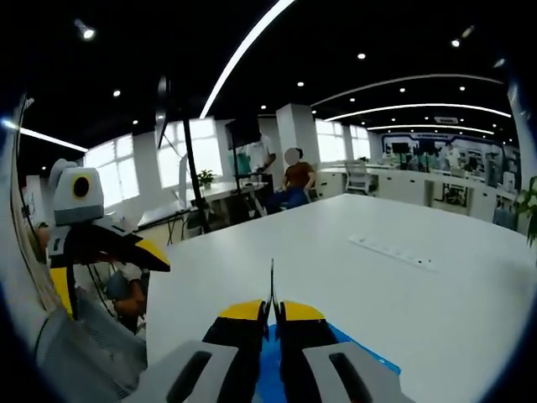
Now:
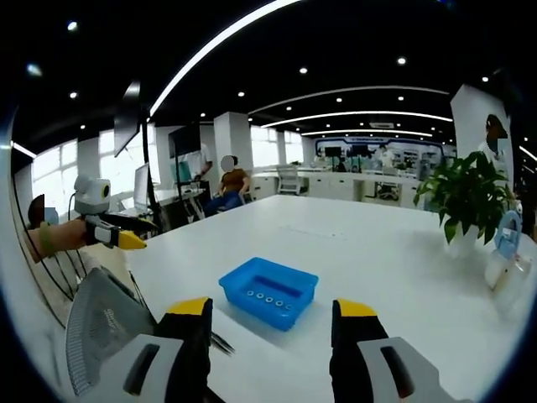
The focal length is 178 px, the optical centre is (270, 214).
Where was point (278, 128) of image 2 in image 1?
[343, 121]
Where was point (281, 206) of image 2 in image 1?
[349, 209]
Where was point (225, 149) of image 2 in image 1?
[290, 142]
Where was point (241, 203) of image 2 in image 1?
[306, 200]
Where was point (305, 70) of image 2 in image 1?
[364, 56]
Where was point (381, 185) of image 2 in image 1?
[449, 188]
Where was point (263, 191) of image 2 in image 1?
[330, 187]
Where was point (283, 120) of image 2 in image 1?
[347, 113]
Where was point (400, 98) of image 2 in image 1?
[462, 88]
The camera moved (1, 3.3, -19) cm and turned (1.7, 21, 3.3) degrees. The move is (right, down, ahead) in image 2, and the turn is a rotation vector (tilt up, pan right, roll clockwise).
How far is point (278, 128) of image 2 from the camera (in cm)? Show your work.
Same point in image 1: (343, 121)
Lens distortion: too large to triangulate
Depth by eye ≈ 540.6 cm
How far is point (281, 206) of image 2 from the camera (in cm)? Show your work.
Same point in image 1: (349, 209)
Lens distortion: too large to triangulate
Depth by eye ≈ 108.7 cm
